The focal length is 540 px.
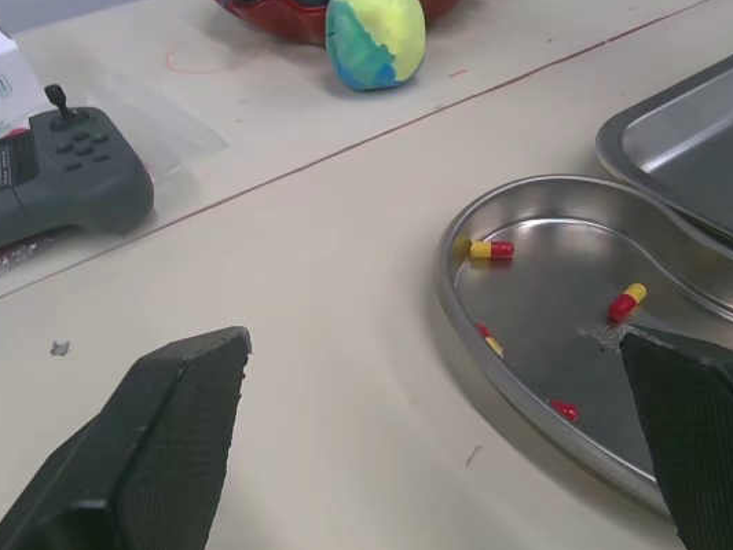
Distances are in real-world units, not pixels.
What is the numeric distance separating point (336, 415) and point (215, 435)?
0.109 m

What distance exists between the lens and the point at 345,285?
23.8 cm

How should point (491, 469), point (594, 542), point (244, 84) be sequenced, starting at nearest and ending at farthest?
point (594, 542) < point (491, 469) < point (244, 84)

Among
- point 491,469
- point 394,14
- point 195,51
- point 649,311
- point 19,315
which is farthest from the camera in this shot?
point 195,51

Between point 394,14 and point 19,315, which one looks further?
point 394,14

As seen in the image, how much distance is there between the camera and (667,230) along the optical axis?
225 mm

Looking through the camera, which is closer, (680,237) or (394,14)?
(680,237)

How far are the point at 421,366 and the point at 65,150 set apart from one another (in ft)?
0.669

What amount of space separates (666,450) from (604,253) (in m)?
0.171

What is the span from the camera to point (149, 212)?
0.297 meters

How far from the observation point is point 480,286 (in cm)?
23.0

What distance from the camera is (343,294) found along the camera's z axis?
233mm

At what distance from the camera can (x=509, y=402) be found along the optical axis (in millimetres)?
174

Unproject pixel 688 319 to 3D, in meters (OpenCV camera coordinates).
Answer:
(0.127, 0.018, 0.207)

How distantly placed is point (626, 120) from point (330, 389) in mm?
209

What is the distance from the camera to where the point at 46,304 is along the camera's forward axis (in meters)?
0.253

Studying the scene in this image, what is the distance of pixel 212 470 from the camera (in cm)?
8.2

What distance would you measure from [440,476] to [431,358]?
0.047 meters

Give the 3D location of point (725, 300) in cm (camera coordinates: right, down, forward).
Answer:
(14.4, 1.0, 20.9)

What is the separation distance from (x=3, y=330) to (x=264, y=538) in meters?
0.163

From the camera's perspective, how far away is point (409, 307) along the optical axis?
0.223 metres

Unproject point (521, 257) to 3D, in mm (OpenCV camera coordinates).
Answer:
(71, -8, 243)

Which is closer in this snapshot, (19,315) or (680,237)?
(680,237)
